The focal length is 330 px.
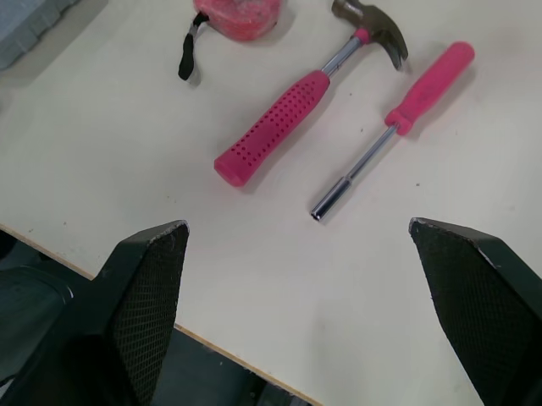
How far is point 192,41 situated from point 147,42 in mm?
32

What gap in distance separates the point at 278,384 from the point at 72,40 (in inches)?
10.21

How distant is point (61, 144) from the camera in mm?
209

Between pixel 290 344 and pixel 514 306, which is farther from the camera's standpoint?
pixel 290 344

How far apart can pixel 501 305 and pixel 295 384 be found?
141 millimetres

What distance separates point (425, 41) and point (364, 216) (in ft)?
0.487

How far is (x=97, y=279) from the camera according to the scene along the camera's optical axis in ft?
0.209

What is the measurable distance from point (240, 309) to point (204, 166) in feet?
0.298

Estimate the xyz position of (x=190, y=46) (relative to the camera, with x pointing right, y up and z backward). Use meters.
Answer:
(-0.058, 0.112, -0.235)

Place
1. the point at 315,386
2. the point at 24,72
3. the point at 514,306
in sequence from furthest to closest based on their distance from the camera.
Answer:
the point at 24,72 → the point at 315,386 → the point at 514,306

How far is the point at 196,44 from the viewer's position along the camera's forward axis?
0.782 ft

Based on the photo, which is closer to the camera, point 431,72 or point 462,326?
point 462,326

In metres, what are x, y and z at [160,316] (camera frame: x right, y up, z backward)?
(-0.026, -0.027, -0.078)

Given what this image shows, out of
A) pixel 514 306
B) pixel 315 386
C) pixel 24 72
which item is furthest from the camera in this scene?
pixel 24 72

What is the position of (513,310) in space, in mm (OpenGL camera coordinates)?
(45, -20, -62)

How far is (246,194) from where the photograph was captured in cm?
20.7

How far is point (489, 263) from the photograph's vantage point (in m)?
0.068

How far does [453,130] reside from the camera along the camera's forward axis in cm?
22.7

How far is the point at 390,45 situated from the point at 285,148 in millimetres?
108

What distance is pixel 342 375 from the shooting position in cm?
17.8

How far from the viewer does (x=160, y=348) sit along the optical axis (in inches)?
3.02

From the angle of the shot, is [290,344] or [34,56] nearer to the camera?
[290,344]

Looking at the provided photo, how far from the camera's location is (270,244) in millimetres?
199
